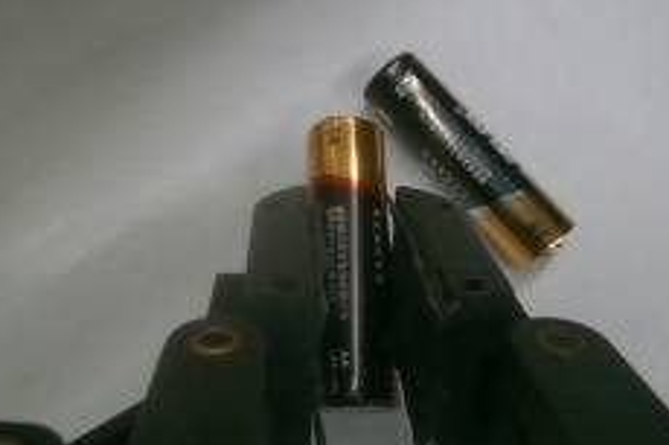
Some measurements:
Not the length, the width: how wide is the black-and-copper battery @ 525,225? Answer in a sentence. Side to side, the width of the black-and-copper battery @ 525,225 is about 1.2cm.
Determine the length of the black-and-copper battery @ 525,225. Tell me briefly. Taking its longest dimension, the black-and-copper battery @ 525,225 measures about 5.0cm.
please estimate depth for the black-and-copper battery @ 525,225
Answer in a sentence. By my estimate, the black-and-copper battery @ 525,225 is 12.4cm from the camera.
